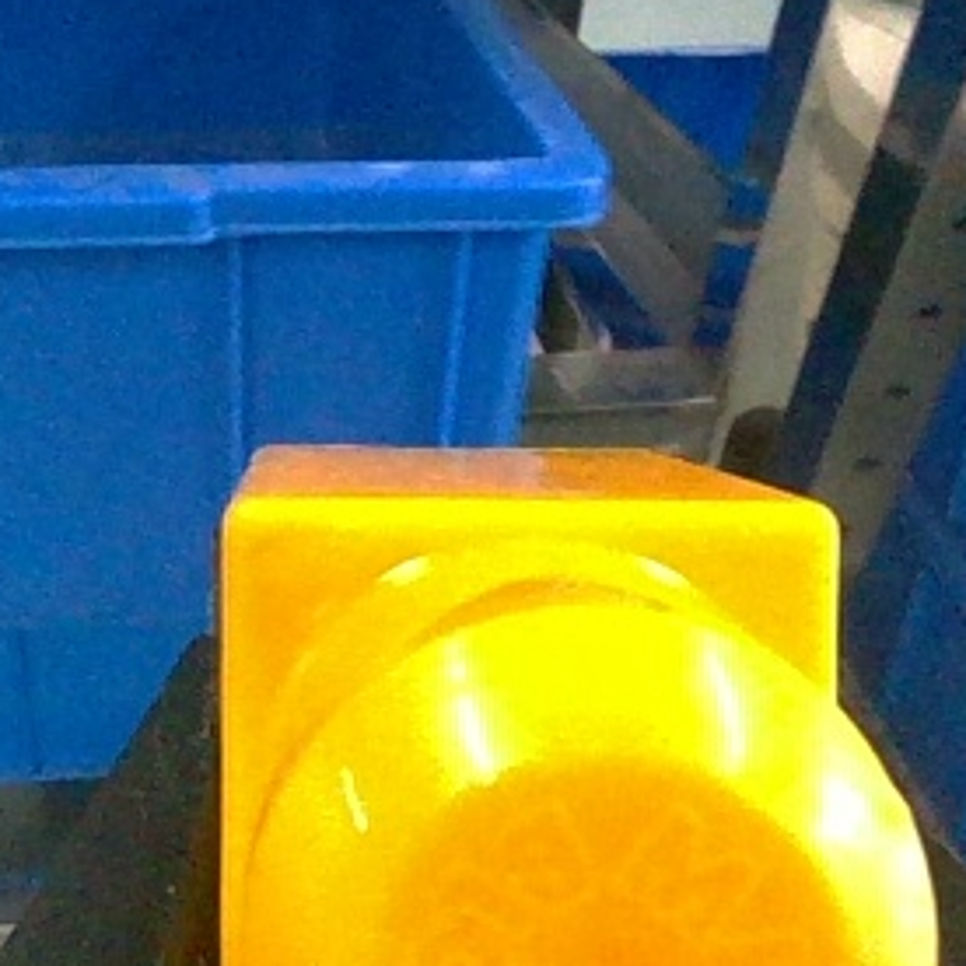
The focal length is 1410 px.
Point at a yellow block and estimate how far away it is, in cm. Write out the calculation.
Position in the image: (582, 908)
Endpoints: (225, 817), (908, 817)
Size in the image = 908 - 225 = 683 px
True size ≈ 3.3 cm
Distance = focal length * true size / size in the image = 1410 * 3.3 / 683 = 6.8 cm
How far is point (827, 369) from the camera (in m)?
0.697
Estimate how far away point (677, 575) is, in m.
0.072
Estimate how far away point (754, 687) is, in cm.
6.5
